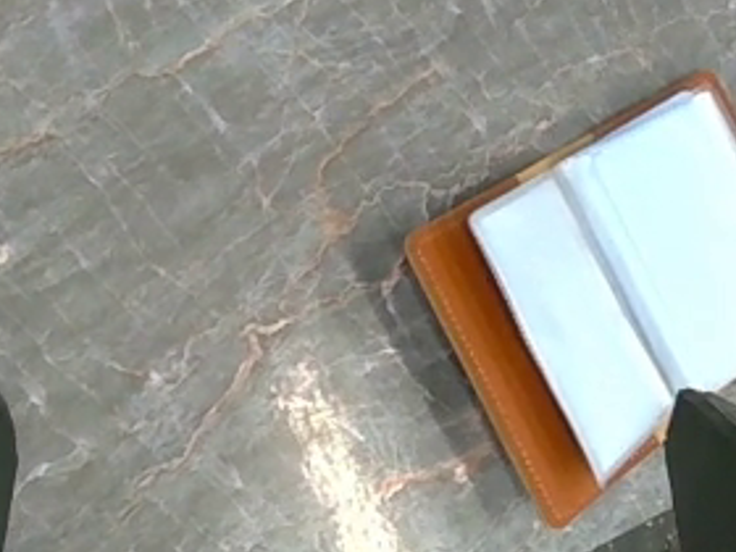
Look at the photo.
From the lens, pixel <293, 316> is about 36.7cm away.
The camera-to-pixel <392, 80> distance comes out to 39.1cm.
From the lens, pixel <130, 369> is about 34.8cm away.
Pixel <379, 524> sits 36.5cm from the camera.
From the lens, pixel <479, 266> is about 35.9cm away.
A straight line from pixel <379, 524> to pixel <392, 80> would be 14.9cm long.
